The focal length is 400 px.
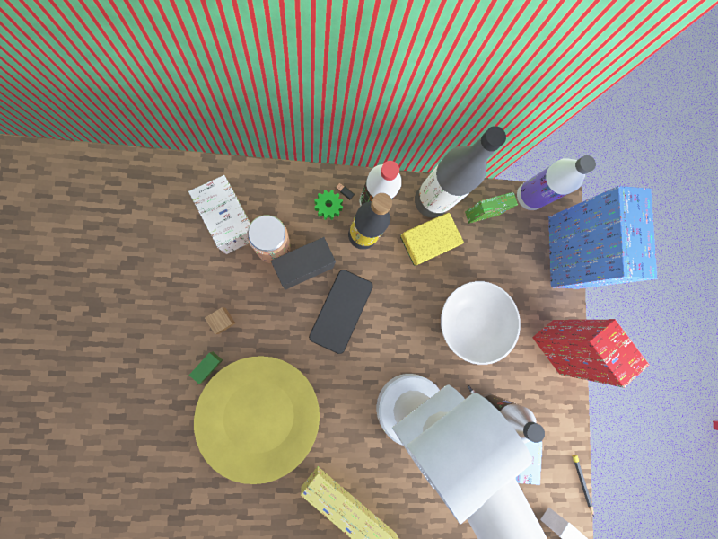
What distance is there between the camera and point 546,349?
82.3cm

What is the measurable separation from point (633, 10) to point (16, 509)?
4.352ft

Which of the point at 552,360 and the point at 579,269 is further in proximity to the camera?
the point at 552,360

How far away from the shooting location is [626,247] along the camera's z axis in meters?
0.670

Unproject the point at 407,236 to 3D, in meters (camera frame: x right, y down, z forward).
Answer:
(0.098, -0.066, 0.806)

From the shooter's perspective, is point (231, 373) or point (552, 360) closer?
point (231, 373)

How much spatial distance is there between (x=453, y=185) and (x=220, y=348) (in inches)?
20.55

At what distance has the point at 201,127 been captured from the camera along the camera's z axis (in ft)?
3.641

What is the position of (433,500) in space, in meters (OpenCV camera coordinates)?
(0.145, 0.448, 0.777)

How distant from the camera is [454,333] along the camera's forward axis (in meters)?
0.819

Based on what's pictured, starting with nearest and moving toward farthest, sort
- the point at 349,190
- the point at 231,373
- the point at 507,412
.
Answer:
the point at 507,412 → the point at 231,373 → the point at 349,190

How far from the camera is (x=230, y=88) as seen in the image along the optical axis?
36.11 inches

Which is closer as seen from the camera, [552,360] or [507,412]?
[507,412]

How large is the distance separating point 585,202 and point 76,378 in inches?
39.41

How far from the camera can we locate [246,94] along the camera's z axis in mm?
940

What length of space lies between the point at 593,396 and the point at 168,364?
1598 millimetres

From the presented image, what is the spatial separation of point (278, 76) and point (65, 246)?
54.4 centimetres

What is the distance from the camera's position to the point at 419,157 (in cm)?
124.4

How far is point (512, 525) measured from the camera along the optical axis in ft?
1.520

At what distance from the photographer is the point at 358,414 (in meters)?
0.781

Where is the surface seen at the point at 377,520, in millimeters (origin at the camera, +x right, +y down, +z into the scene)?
(34, 464, 742)

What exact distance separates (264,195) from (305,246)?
174mm

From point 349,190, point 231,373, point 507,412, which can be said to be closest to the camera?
point 507,412
